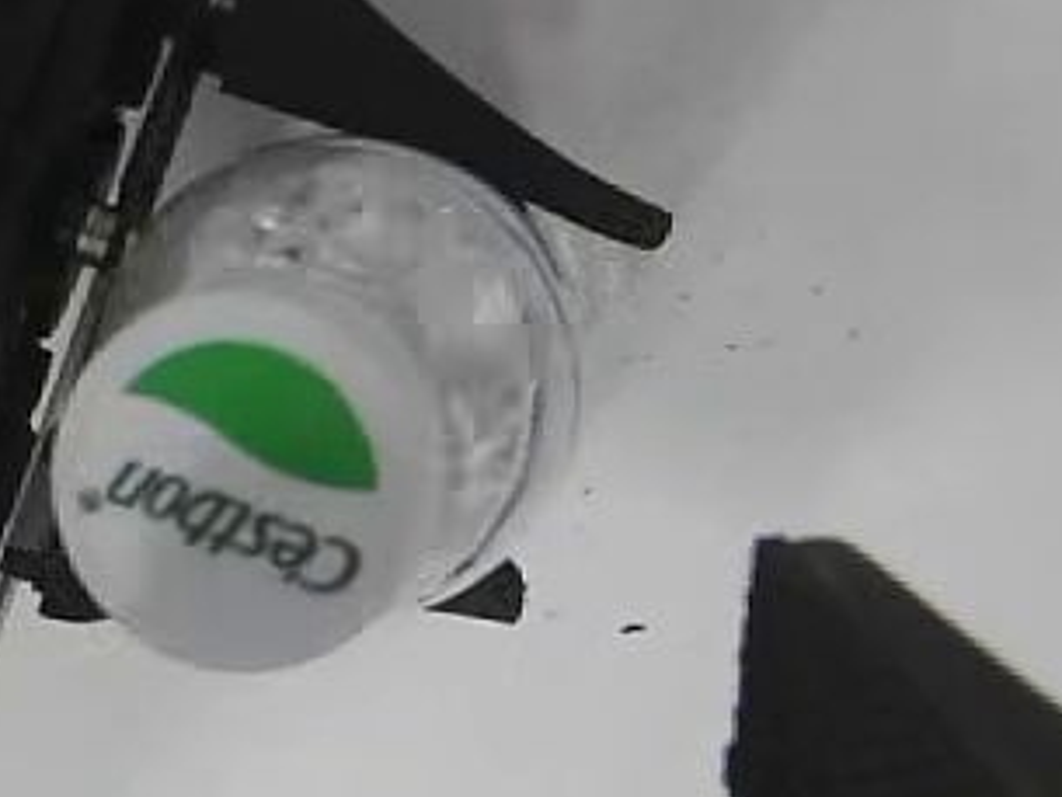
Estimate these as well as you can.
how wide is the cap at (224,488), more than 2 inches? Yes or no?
No.
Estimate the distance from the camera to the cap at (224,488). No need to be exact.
Approx. 5 inches.
